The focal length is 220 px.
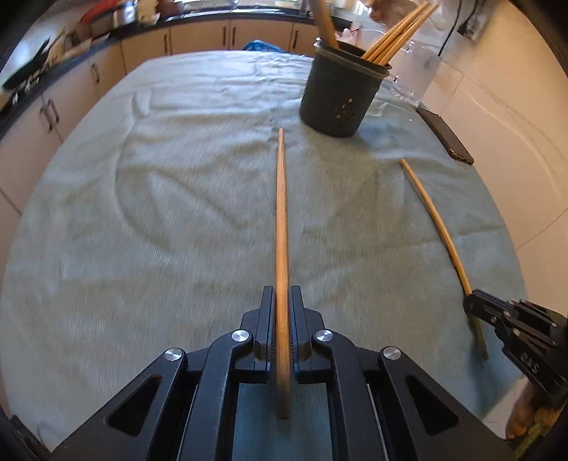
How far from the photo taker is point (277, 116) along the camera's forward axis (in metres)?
0.226

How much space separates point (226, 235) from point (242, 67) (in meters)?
0.346

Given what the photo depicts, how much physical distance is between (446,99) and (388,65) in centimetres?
51.8

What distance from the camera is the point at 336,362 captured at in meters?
0.062

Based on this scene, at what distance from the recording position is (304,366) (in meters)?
0.066

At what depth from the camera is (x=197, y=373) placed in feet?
0.199

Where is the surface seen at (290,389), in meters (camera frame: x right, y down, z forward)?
(0.004, 0.085, 0.100)

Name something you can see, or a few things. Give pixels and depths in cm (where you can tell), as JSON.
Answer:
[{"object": "tabletop", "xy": [160, 213], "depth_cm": 14.5}, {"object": "dark utensil holder", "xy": [343, 96], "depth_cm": 17.7}, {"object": "clear glass jug", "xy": [415, 75]}, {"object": "phone", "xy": [447, 137], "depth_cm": 30.6}]

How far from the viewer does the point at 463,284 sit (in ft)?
0.507

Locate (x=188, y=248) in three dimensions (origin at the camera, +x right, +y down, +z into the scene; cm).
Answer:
(-6.3, 0.8, 13.7)

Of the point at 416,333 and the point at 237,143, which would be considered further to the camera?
the point at 237,143

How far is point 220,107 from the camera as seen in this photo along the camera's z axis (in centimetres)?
22.3

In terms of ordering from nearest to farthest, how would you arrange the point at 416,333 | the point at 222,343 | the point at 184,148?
the point at 222,343 → the point at 416,333 → the point at 184,148

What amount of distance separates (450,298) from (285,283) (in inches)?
6.03

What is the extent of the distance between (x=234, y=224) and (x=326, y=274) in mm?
73

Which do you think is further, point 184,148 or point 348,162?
point 348,162

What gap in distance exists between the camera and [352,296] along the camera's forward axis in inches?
5.45

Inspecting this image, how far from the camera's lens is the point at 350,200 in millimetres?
180
